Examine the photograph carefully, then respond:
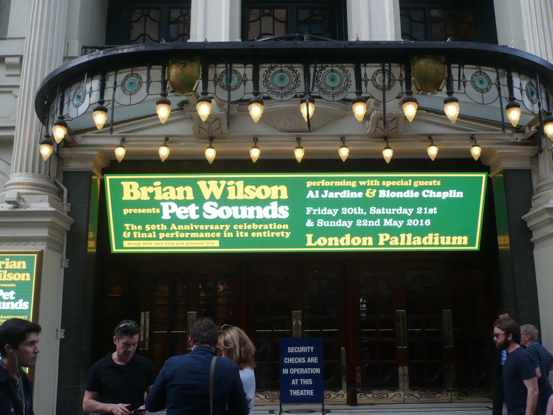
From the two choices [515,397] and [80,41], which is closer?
[515,397]

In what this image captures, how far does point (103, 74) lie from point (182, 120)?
1.93 m

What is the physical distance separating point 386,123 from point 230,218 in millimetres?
3036

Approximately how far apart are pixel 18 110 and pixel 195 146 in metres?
2.89

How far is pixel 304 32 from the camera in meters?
9.89

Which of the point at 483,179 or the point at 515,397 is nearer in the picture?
the point at 515,397

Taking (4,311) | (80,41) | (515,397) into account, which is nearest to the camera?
(515,397)

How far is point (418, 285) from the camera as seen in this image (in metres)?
9.14

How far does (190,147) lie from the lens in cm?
827

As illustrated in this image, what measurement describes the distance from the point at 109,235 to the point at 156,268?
1.28m

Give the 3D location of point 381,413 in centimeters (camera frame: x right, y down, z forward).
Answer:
(172, 337, 795)

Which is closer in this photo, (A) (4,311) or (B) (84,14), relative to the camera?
(A) (4,311)

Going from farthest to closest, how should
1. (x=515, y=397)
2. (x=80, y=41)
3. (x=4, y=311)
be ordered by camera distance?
(x=80, y=41) > (x=4, y=311) > (x=515, y=397)

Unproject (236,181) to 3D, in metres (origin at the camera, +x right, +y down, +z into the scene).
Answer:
(-0.68, -0.43, 8.18)

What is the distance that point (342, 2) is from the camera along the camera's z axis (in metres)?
9.84

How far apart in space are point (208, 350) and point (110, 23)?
862cm

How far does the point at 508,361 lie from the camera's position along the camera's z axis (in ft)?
13.9

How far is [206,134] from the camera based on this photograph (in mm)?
8148

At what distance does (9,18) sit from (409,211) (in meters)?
7.92

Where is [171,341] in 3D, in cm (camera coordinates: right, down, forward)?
(-193, 245, 888)

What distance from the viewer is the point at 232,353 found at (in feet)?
12.8

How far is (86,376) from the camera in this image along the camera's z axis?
7551 mm

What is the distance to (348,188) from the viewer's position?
8234 millimetres
